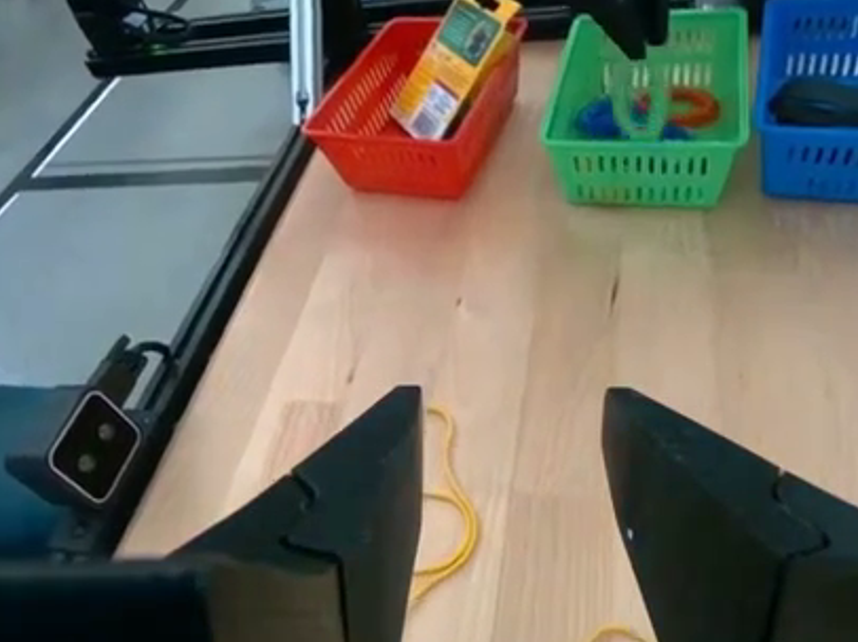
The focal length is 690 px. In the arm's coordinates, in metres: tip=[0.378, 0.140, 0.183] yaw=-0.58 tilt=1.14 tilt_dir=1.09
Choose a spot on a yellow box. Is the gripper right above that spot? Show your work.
Yellow box: at (472, 39)
Where the gripper would land: below the image
Gap right in the image ≈ -0.028 m
Gap up in the image ≈ 0.399 m
Image right, in the arm's axes = (cos(yaw), sin(yaw)) = (cos(-0.58), sin(-0.58)) = (0.836, -0.548)
Image up, in the arm's axes = (-sin(yaw), cos(yaw)) = (0.548, 0.836)
Move = gap right × image right + gap up × image up = -0.028 × (0.836, -0.548) + 0.399 × (0.548, 0.836) = (0.195, 0.349) m
Target = tip + move = (0.378, 0.140) + (0.195, 0.349) = (0.573, 0.489) m
Length of the move = √(0.195² + 0.349²) = 0.400 m
Lined up (within 0.02 m)? 0.400 ≥ 0.02, so no
